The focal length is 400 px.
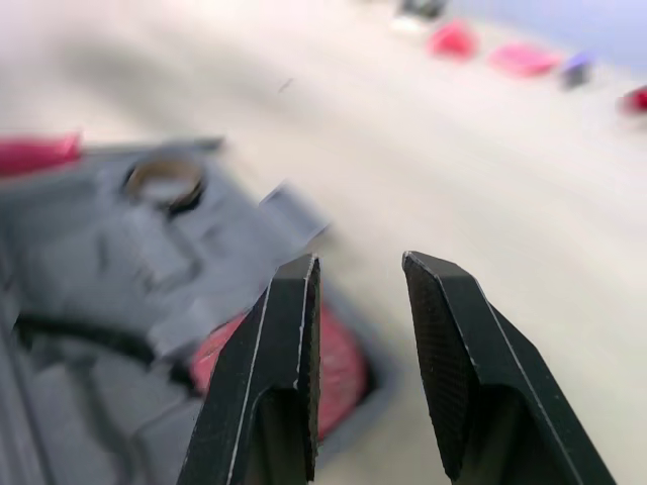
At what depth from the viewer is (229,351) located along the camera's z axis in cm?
6.4

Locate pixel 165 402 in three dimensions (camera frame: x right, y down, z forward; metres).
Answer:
(-0.061, 0.062, 0.151)

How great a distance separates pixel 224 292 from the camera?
0.186 meters

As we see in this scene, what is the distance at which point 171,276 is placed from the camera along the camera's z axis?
19.0 cm

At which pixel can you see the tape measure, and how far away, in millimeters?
(338,369), 156 millimeters

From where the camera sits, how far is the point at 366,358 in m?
0.166

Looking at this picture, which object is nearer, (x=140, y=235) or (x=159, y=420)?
(x=159, y=420)

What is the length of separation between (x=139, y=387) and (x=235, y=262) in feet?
0.236

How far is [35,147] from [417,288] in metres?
0.265

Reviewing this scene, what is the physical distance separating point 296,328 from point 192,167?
20.4 cm

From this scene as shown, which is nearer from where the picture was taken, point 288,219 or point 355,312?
point 355,312

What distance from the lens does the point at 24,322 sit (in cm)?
15.9

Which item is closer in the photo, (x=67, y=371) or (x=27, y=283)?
(x=67, y=371)

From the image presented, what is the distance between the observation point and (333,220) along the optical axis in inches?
9.19

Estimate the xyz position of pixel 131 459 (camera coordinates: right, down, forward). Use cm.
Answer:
(-6.7, 7.6, 13.5)

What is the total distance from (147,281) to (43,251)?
58mm

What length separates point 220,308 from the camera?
179mm

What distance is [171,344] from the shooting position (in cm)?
16.3
